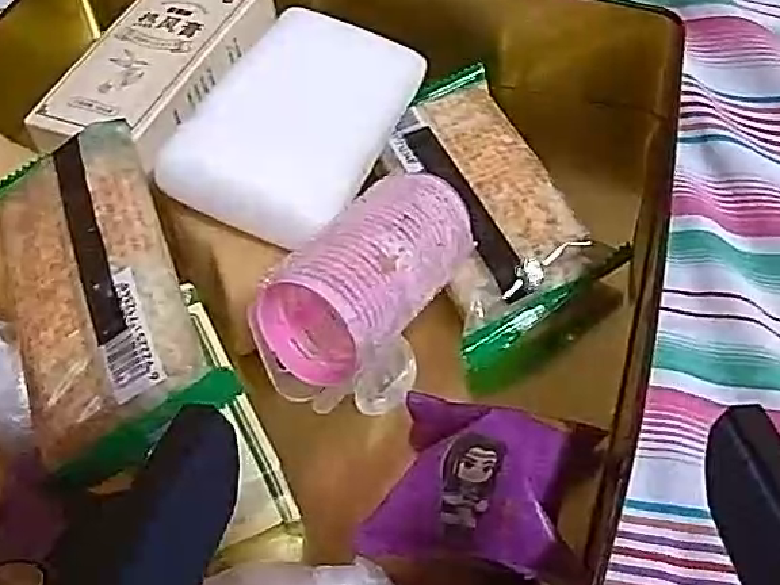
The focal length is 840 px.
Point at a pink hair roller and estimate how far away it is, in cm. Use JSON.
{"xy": [352, 282], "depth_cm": 19.9}
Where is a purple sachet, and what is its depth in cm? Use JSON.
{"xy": [475, 485], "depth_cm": 19.2}
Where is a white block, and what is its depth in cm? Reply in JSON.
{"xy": [290, 123], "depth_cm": 25.6}
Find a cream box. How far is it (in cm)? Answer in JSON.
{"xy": [157, 57], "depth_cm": 28.5}
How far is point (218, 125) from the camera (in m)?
0.248
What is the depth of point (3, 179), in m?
0.264
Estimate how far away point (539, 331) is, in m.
0.260
